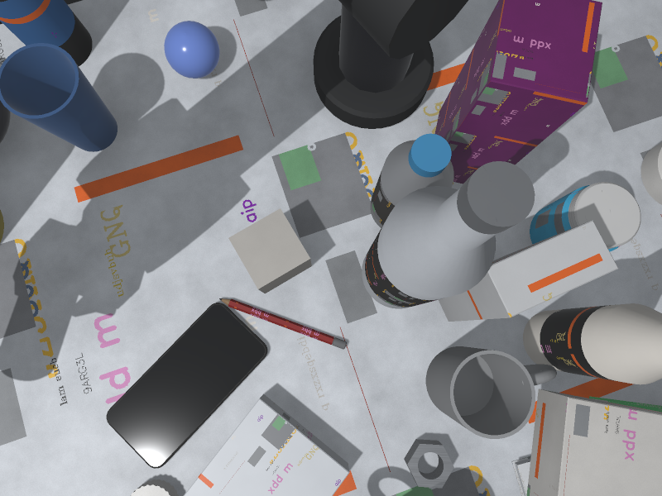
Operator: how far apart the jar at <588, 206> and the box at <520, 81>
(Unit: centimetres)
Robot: The segment joining the jar at <588, 206> and the box at <520, 81> has a length of 16.0 centimeters.
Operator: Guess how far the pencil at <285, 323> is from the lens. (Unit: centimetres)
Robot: The distance between the lens and the pencil at <285, 323> is 49.5 centimeters.
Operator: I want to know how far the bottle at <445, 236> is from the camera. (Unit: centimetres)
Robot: Looking through the camera, the bottle at <445, 236> is about 26.6 centimeters away.
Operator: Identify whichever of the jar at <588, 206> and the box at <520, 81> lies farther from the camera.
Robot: Between the jar at <588, 206> and the box at <520, 81>, the greater distance from the camera belongs to the jar.
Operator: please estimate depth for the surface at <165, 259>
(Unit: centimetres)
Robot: From the viewpoint of this photo, the surface at <165, 259> is 51.1 centimeters away.
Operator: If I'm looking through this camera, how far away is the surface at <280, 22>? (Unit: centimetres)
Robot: The distance from the camera to the surface at <280, 22> is 55.8 centimeters.
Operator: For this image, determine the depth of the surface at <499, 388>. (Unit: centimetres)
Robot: Looking through the camera, the surface at <499, 388> is about 47.5 centimeters away.
